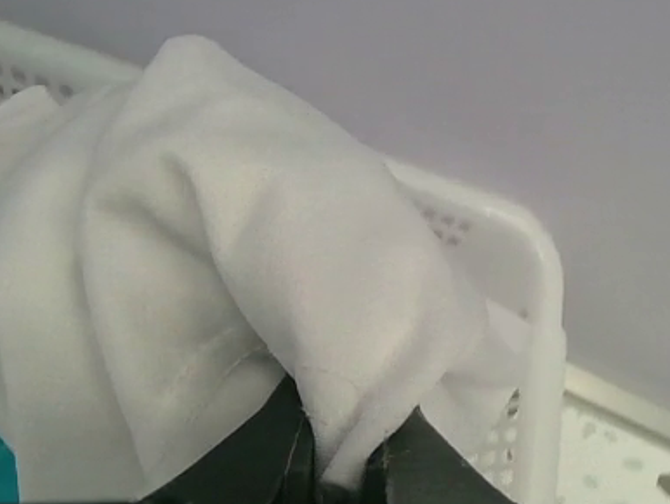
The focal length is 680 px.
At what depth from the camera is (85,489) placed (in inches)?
5.89

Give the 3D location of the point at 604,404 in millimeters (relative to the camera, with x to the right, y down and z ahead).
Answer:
(184, 103, 445)

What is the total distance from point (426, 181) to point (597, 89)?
0.104 metres

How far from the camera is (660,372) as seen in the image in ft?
1.391

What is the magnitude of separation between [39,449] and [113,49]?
0.832 ft

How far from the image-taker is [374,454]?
0.095 m

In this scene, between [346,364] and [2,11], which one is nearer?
[346,364]

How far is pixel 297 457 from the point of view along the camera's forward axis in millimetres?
94

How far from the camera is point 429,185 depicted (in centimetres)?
33.9

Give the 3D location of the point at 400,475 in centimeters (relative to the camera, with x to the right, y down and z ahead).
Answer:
(0.8, 2.7, 8.1)

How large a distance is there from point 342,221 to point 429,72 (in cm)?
17.4

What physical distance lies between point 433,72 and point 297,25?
0.200 ft

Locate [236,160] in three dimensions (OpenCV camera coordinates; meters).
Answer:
(-0.019, -0.018, 0.133)

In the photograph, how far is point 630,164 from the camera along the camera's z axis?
0.929 ft

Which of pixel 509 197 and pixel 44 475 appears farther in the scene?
pixel 509 197

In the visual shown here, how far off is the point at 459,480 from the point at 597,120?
0.743 feet

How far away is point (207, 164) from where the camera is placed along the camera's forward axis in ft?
0.435

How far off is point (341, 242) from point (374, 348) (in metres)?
0.023

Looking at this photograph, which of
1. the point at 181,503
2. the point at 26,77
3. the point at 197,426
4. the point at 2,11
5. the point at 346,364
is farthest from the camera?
the point at 2,11

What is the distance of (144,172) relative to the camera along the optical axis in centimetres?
13.9

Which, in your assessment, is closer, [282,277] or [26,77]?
[282,277]

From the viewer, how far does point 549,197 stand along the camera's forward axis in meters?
0.323

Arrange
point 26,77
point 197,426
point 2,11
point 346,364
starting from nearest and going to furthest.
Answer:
point 346,364 < point 197,426 < point 26,77 < point 2,11
